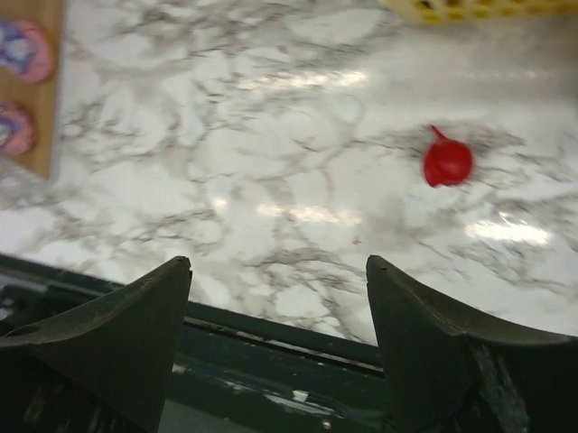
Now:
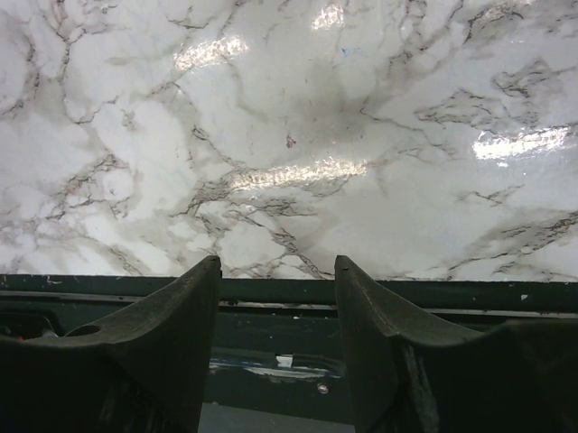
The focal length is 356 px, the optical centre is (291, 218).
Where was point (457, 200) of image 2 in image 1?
hidden
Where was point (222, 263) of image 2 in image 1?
[274, 309]
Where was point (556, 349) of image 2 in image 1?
on the gripper
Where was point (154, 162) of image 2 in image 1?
[245, 225]
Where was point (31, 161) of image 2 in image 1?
[138, 195]
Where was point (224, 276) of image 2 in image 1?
[272, 319]
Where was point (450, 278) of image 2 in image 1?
hidden
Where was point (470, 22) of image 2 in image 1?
[496, 204]
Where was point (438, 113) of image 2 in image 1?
[464, 251]
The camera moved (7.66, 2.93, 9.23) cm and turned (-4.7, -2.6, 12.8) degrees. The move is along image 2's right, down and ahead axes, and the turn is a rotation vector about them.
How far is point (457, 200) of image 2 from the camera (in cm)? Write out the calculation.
Same point in image 1: hidden, so can't triangulate
Depth ≈ 21.9 cm
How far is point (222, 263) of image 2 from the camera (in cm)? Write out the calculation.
Same point in image 1: (274, 309)
Lens distortion: small
Corrected for the turn = (274, 309) rotated by (4.7, 2.6, -12.8) degrees = (307, 278)
Shift in x = 307 − 222 = 85 px
Pixels from centre = 307 − 291 = 16 px
Depth = (focal length × move right − pixels from centre × move ahead) / shift = (356 × 7.66 − 16 × 9.23) / 85 = (2726.96 − 147.68) / 85 = 2579.28 / 85 = 30.3 cm
